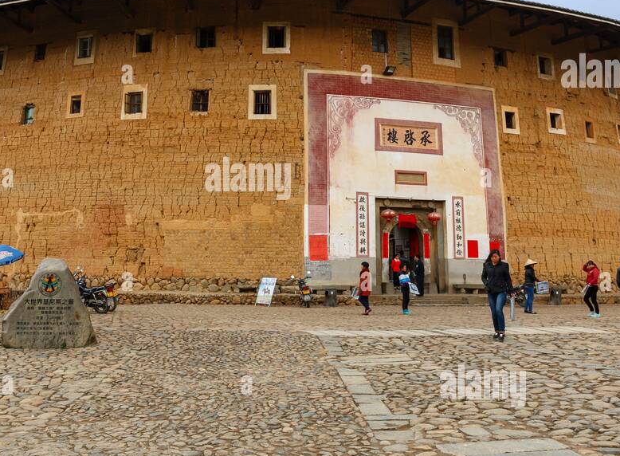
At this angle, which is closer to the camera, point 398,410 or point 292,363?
point 398,410

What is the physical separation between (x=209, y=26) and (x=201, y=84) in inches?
91.4

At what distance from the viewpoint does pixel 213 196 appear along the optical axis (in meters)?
19.1

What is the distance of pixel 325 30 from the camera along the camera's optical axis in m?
20.5

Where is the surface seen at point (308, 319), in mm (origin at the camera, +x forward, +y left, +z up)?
(14464, 68, -2313)

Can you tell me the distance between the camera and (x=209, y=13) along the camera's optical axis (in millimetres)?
20327

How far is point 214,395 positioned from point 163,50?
17004mm

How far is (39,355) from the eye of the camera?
809 centimetres

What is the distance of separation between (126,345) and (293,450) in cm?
571

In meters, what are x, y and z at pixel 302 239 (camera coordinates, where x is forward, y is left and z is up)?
(19.04, 0.30, -0.38)

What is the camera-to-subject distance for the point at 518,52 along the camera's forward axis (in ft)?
75.8

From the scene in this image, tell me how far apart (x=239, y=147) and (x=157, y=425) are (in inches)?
601

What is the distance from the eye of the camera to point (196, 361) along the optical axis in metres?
7.96

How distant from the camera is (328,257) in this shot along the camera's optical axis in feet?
62.7

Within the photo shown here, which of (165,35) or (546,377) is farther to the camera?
(165,35)

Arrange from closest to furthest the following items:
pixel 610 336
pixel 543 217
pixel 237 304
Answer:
pixel 610 336
pixel 237 304
pixel 543 217

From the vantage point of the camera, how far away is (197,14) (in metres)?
20.4

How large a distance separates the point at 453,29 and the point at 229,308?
13628 millimetres

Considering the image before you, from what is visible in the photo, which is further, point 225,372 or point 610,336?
point 610,336

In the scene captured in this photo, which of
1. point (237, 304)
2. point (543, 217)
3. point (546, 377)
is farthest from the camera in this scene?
point (543, 217)

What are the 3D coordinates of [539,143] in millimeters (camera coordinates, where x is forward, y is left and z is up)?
(22788, -8721, 3285)

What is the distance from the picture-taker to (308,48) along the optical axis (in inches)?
795

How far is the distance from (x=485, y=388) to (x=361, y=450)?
2.51 metres
